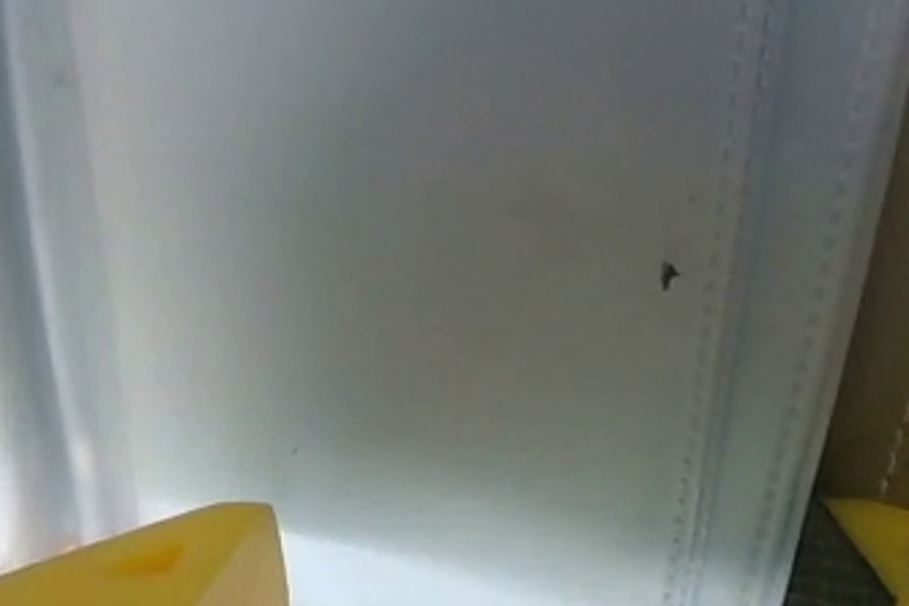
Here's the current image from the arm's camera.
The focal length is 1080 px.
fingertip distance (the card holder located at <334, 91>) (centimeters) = 4
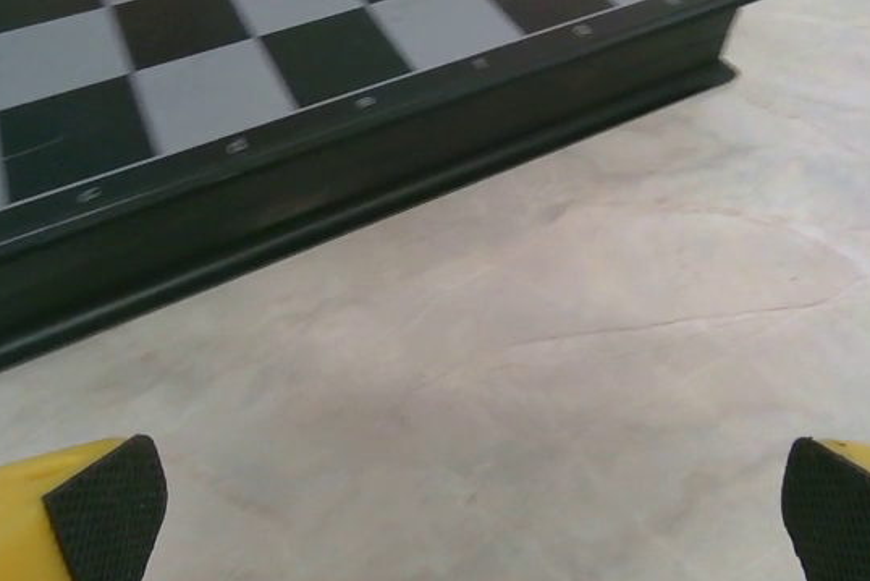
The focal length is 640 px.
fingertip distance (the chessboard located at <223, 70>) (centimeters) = 16
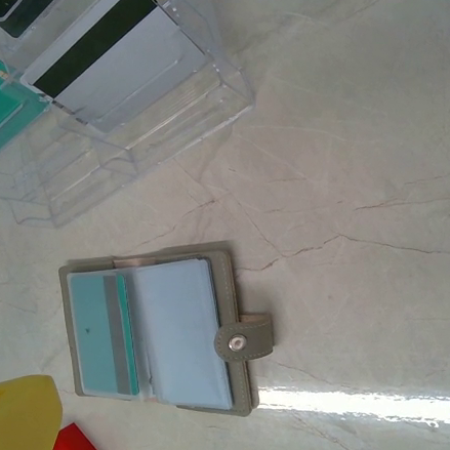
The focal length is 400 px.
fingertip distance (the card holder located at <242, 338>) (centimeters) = 13
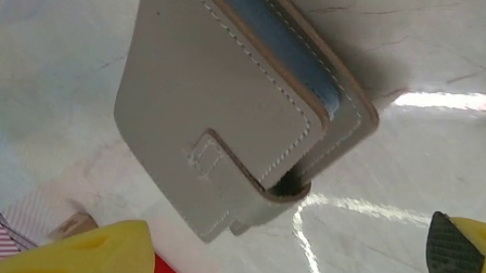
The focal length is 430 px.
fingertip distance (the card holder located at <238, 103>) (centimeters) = 4
